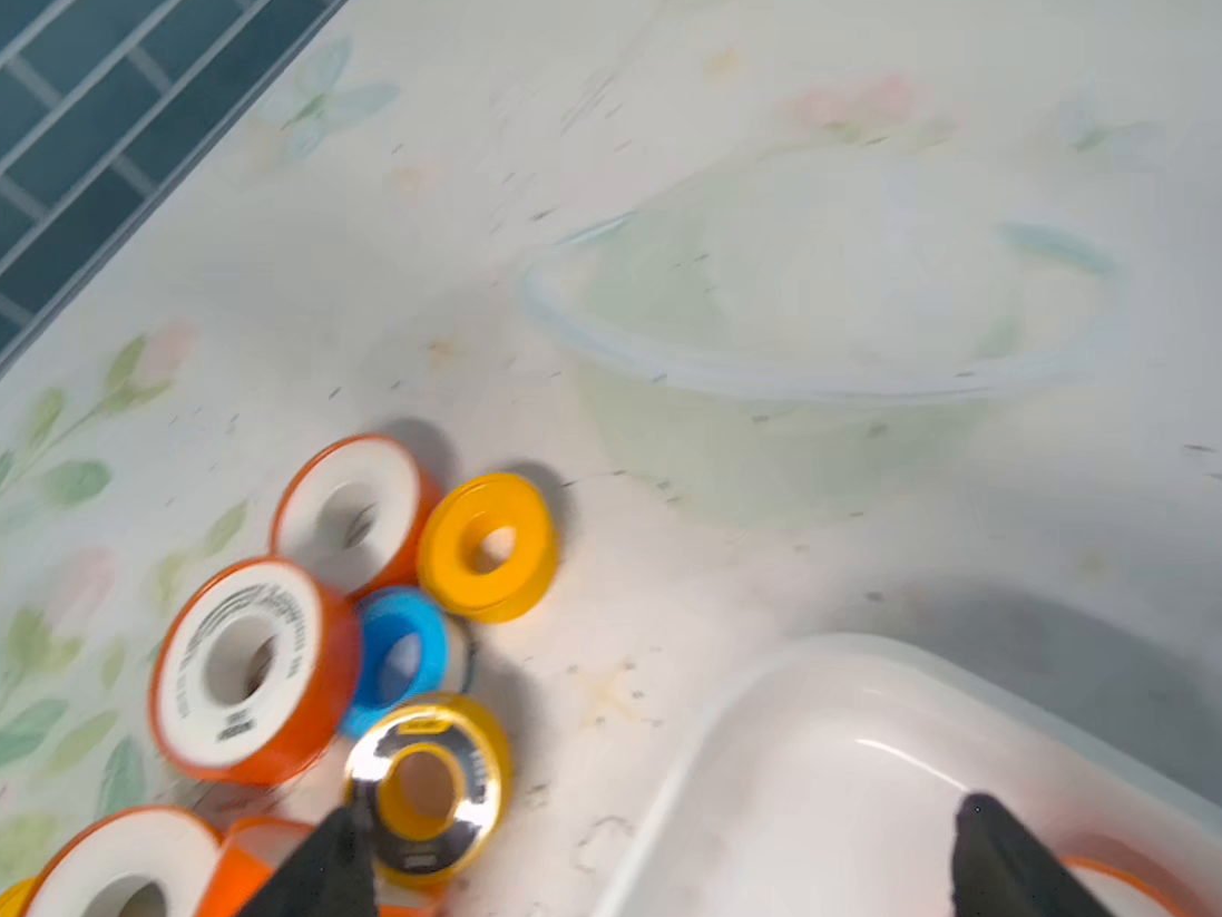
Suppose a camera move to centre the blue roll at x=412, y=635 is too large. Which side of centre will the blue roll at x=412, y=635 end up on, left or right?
Right.
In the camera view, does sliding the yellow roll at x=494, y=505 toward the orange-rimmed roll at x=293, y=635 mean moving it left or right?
Left.
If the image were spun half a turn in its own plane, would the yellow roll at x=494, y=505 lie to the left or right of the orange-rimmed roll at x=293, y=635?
Left.
